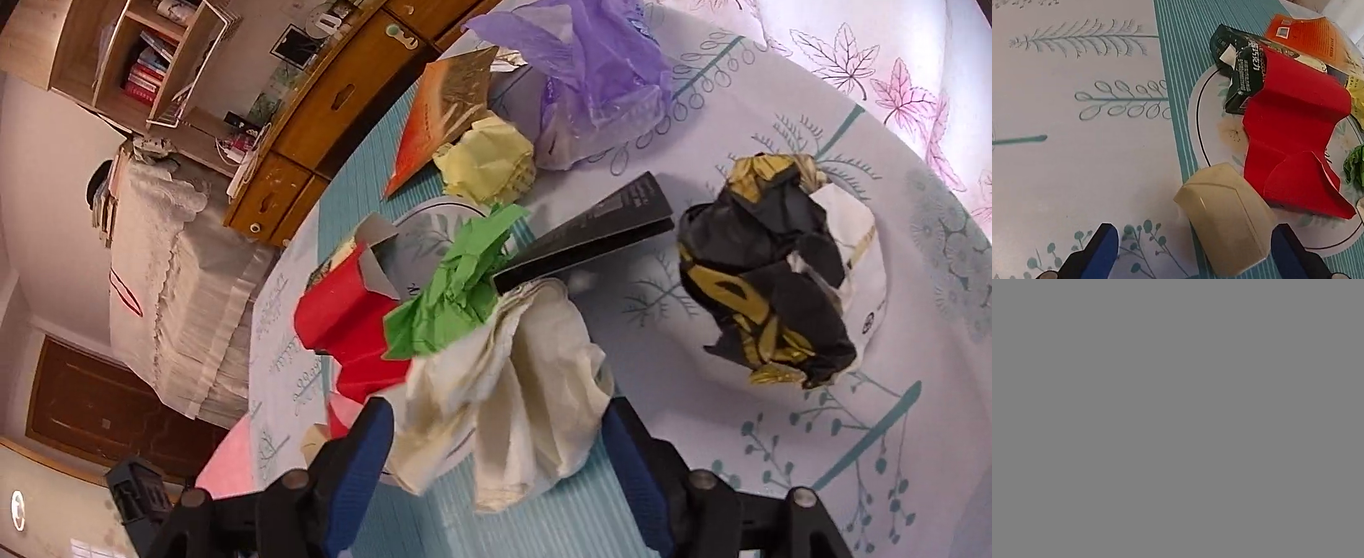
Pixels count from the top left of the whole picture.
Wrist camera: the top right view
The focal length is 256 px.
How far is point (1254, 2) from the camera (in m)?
0.29
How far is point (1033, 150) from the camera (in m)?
0.13
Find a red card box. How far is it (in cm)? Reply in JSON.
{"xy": [1291, 139], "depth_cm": 17.1}
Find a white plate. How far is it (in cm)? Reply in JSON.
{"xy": [1207, 132], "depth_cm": 16.5}
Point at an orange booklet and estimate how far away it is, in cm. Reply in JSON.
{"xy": [1308, 37], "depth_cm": 24.4}
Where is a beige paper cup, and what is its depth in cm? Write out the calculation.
Location: (1225, 218)
Edge pixels: (1203, 168), (1255, 265)
Apparent size = √((1255 - 1203)² + (265 - 168)²) = 110 px
Actual size ≈ 5.4 cm
Depth = focal length × actual size / apparent size = 256 × 5.4 / 110 = 12.6 cm
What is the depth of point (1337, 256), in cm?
15.1
